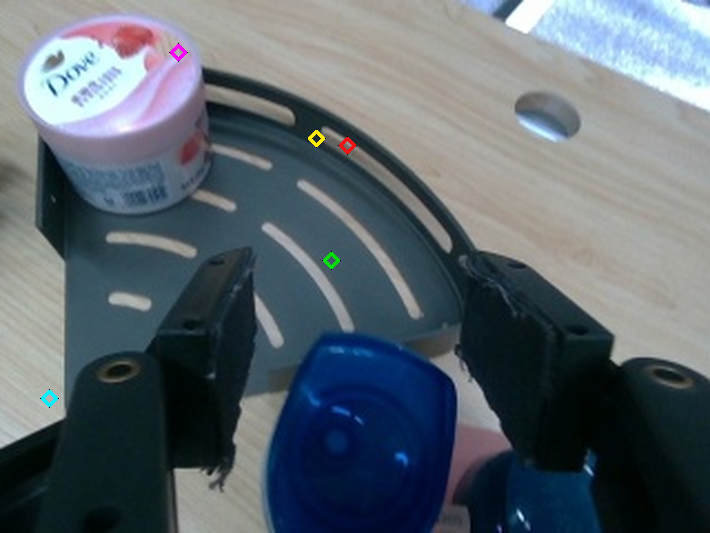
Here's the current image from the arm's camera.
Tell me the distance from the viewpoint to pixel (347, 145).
13.0 inches
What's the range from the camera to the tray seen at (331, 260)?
11.4 inches
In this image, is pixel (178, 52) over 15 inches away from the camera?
no
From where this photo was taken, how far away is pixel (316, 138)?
12.6 inches
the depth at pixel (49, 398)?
9.1 inches
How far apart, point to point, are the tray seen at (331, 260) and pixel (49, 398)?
6.7 inches
